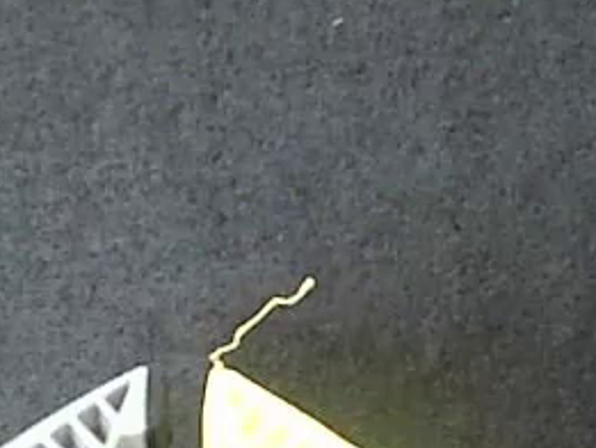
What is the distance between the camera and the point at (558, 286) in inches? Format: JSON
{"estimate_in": 5.1}
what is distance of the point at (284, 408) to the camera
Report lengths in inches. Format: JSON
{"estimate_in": 4.5}
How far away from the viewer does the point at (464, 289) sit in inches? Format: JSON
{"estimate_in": 5.2}
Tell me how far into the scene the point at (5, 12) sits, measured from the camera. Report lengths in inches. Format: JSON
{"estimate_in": 5.6}
